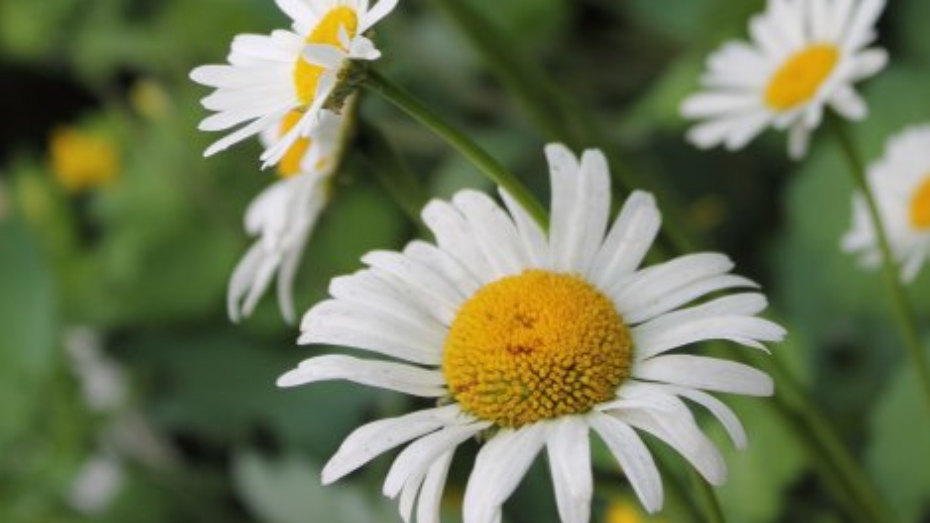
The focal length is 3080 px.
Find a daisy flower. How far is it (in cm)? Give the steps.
Pixel: (534, 347)
Opposite edges: (284, 383), (780, 327)
Size in pixels = sqrt((780 - 284)**2 + (383 - 327)**2) = 499 px
Physical size ~ 5.3 cm
Distance = focal length * physical size / size in pixels = 3080 * 5.3 / 499 = 32.7 cm
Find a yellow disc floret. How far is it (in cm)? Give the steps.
Pixel: (536, 349)
Opposite edges: (443, 365), (629, 331)
Size in pixels = sqrt((629 - 443)**2 + (365 - 331)**2) = 189 px
Physical size ~ 2.0 cm
Distance = focal length * physical size / size in pixels = 3080 * 2.0 / 189 = 32.6 cm
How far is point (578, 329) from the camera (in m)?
0.325
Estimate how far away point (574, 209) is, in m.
0.337
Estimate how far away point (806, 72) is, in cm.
41.3
